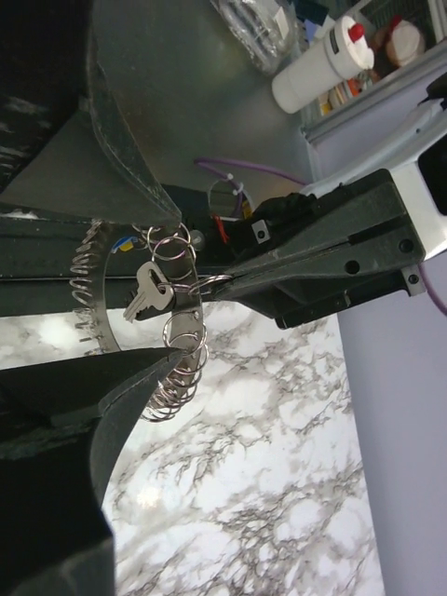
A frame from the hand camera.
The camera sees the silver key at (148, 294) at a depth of 7.2 inches.
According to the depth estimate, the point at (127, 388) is 3.5 inches from the camera.
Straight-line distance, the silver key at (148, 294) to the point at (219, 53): 23.8 inches.
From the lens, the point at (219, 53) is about 24.2 inches away.
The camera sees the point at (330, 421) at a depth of 25.9 inches.
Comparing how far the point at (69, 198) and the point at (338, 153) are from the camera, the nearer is the point at (69, 198).
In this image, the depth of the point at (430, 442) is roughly 25.4 inches.
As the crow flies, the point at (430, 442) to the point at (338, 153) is 22.8 inches.
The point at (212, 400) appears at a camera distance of 19.3 inches.
